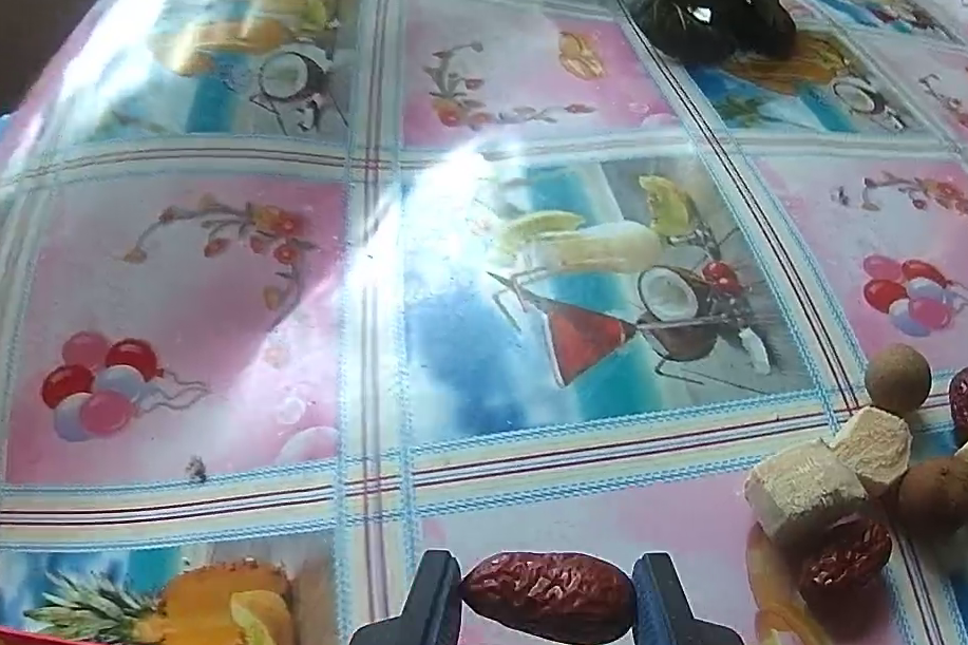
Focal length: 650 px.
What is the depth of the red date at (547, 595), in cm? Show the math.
True size ≈ 1.6 cm
Endpoints: (547, 553), (547, 640)
Size in the image = 640 - 553 = 87 px
Depth = focal length * true size / size in the image = 650 * 1.6 / 87 = 12.0 cm
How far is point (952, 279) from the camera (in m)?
0.226
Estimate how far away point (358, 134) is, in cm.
25.2
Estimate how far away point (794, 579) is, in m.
0.165
